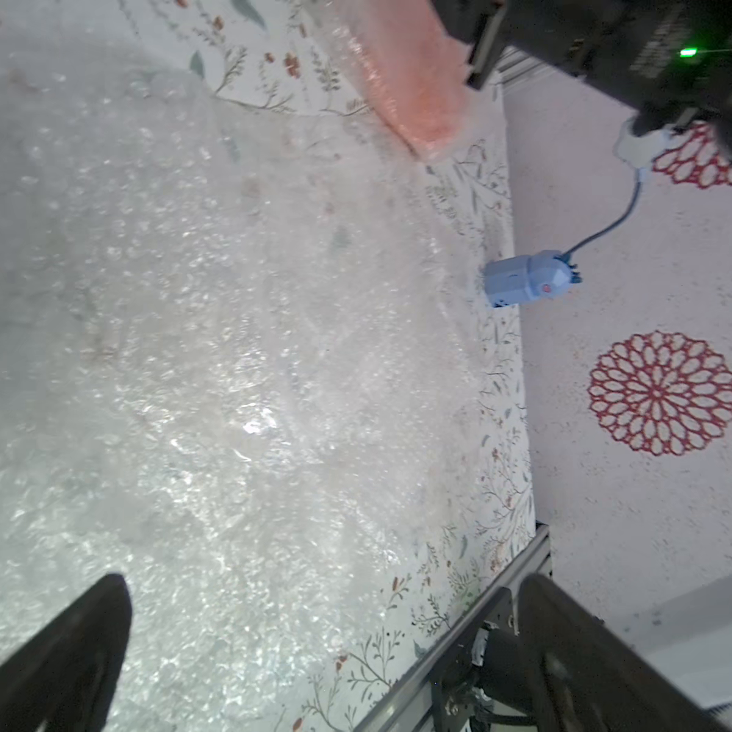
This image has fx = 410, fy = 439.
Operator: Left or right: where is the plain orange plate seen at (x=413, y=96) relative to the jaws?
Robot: Right.
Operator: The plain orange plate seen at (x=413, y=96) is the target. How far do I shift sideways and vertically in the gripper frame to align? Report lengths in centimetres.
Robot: Right by 7.5 cm, then up by 12.4 cm.
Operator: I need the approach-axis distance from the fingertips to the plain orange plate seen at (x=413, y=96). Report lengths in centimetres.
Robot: 38.2 cm.
